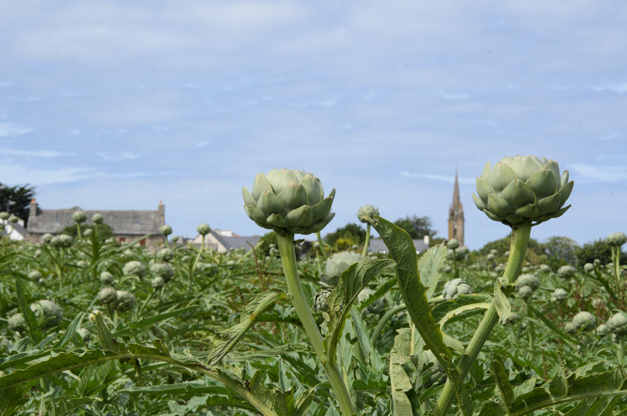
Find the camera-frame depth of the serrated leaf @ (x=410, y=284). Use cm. Roughly 103.0 cm from the viewpoint.
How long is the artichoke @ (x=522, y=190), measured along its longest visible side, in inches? Best guess, 4.8 in.
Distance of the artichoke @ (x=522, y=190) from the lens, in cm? It's about 103.3 cm away.
